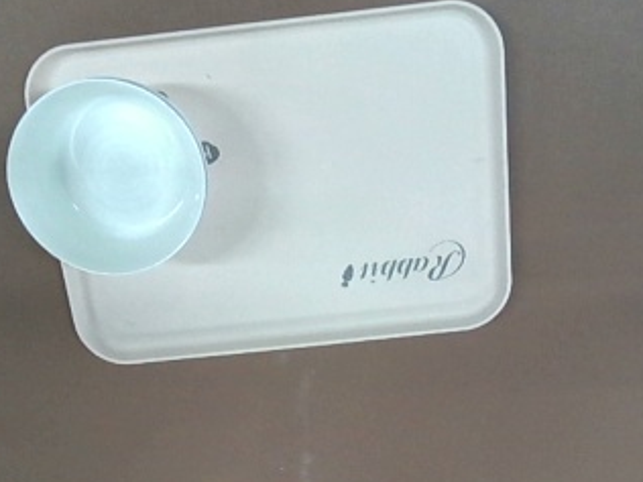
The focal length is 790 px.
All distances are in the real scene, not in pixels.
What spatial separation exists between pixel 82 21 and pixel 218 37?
0.087 meters

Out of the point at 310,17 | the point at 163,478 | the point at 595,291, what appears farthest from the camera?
the point at 163,478

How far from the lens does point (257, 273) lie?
552 millimetres

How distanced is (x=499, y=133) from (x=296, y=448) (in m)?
0.273

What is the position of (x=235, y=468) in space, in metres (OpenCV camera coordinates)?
(-0.066, 0.175, 0.595)

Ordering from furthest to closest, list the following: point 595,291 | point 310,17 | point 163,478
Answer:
point 163,478, point 595,291, point 310,17

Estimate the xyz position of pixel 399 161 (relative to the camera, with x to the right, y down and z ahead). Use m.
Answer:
(0.052, -0.052, 0.532)

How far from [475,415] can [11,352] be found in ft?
1.135

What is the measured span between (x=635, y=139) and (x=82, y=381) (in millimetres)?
424

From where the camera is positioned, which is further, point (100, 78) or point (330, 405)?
point (330, 405)

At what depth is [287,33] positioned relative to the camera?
0.509 meters

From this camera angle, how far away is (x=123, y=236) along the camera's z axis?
520 mm

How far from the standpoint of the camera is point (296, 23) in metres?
0.508

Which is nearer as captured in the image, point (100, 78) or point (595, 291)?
point (100, 78)

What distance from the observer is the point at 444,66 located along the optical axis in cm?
51.5

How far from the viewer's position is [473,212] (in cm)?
54.2

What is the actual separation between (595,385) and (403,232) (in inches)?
7.35

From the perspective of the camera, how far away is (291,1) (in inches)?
19.87

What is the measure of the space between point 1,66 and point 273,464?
342 mm

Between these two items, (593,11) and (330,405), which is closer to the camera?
(593,11)

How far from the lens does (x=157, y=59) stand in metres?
0.512

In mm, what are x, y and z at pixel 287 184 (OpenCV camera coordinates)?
(-23, -38, 535)

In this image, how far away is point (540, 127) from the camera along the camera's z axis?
529mm
